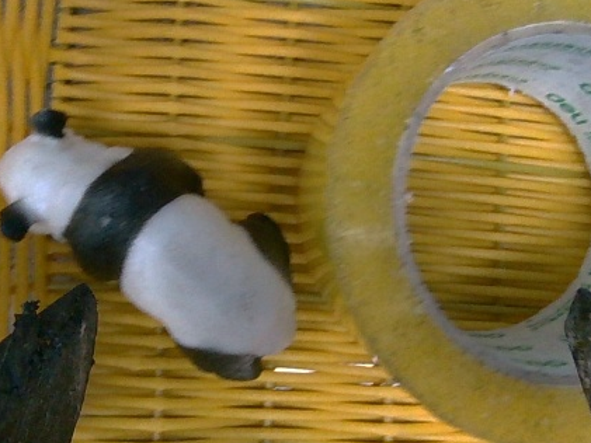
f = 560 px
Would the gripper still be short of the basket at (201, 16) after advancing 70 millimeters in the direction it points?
Yes
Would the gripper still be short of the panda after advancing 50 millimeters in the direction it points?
No
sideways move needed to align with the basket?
Left by 31 millimeters
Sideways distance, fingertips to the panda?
Left by 39 millimeters
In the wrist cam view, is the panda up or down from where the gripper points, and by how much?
Up by 6 millimeters
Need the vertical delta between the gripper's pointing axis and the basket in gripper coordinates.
Up by 33 millimeters
